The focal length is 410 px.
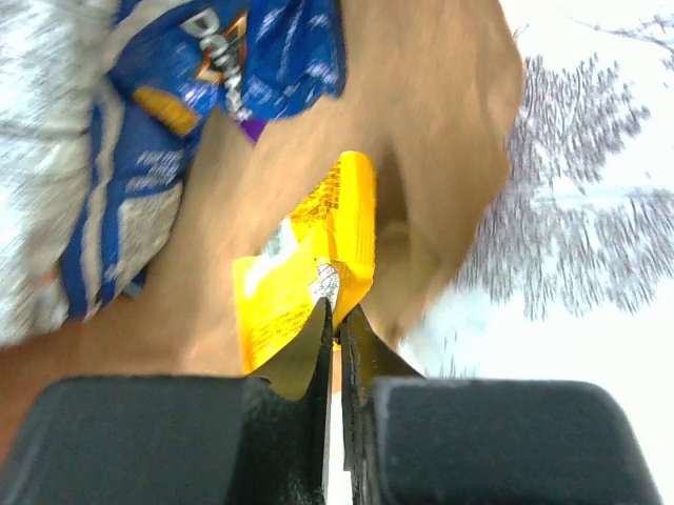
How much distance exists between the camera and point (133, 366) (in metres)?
0.248

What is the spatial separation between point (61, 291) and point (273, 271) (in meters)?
0.118

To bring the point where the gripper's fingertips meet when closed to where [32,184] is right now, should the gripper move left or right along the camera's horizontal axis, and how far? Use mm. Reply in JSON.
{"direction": "left", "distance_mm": 103}

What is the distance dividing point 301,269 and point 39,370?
191mm

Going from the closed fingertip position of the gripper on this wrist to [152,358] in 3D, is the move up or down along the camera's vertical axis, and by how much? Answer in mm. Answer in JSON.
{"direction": "down", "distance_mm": 45}

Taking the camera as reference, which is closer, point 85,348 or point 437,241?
point 437,241

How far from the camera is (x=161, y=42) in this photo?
0.610 ft

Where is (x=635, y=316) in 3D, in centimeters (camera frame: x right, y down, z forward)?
(9.0, 1.8, 12.4)

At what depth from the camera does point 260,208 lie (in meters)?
0.235

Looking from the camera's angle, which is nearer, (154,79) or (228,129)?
(154,79)

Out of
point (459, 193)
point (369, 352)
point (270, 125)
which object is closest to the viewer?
point (369, 352)

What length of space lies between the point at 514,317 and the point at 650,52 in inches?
3.59

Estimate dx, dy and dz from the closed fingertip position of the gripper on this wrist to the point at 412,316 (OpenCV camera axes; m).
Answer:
(0.029, 0.004, 0.012)

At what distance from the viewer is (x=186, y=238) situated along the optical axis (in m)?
0.284

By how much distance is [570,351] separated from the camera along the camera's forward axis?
0.136 meters

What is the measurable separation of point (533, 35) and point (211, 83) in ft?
0.483

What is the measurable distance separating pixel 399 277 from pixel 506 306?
1.59 inches

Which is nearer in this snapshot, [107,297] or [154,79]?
[154,79]

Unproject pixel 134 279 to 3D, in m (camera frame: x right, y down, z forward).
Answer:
(-0.151, 0.016, 0.299)

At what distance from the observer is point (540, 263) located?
0.464 feet

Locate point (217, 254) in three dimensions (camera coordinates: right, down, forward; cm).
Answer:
(-7.9, -0.2, 26.3)

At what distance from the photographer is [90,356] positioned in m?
0.251

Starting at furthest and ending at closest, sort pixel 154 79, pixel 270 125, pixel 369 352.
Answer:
pixel 270 125, pixel 154 79, pixel 369 352

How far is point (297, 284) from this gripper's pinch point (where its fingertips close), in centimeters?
1.9

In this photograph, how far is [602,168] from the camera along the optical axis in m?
0.129

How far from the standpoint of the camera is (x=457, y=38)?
14.7 cm

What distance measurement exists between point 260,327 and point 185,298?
0.414 ft
